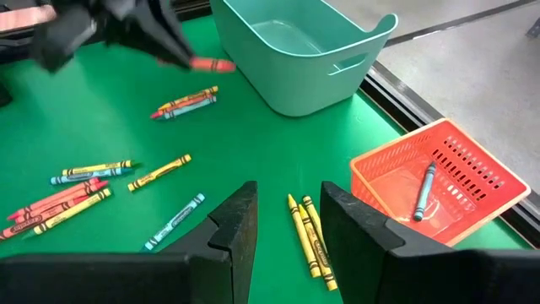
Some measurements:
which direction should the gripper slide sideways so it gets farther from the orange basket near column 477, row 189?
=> left
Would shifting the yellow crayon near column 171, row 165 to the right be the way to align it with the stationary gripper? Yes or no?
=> yes
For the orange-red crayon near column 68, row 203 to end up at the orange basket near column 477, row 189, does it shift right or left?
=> right
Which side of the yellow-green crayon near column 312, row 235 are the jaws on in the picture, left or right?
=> left
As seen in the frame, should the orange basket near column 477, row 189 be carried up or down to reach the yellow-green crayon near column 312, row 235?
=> down
